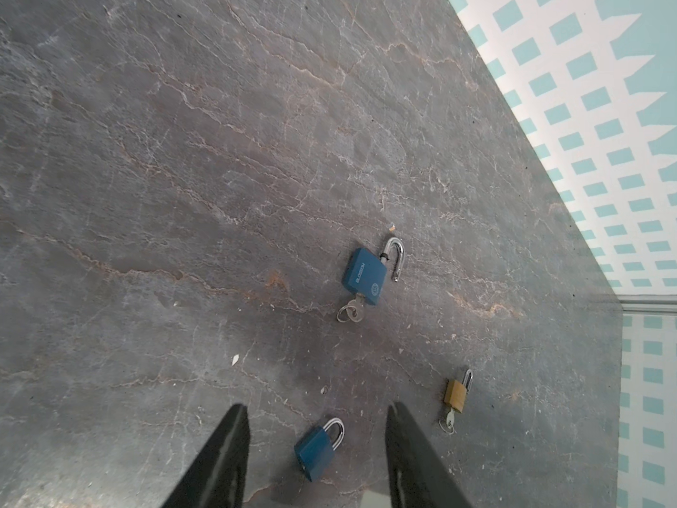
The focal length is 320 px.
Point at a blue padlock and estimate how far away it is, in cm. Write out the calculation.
Position in the image: (314, 449)
Edge pixels: (308, 433), (332, 458)
Apparent size = √((332 - 308)² + (458 - 433)²) = 35 px
Physical size ≈ 2.6 cm
Depth = focal length · physical size / apparent size = 320 · 2.6 / 35 = 23.8 cm
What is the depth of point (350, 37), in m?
0.32
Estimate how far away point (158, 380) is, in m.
0.19
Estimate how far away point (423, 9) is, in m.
0.40
